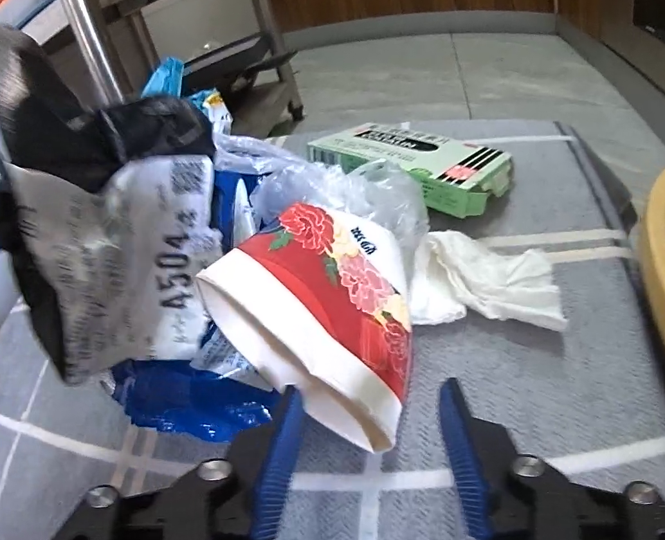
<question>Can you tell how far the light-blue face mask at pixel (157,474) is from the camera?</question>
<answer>No light-blue face mask in view, so I can't say.</answer>
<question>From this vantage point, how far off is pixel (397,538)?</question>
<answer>4.8 inches</answer>
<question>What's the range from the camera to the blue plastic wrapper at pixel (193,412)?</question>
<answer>5.6 inches</answer>
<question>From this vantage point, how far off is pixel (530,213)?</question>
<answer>8.6 inches</answer>
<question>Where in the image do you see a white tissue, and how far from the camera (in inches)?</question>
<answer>(489,283), 7.2 inches</answer>
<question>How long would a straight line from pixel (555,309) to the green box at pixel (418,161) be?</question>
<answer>4.8 inches</answer>
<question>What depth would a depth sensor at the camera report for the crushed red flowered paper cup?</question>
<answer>4.9 inches</answer>
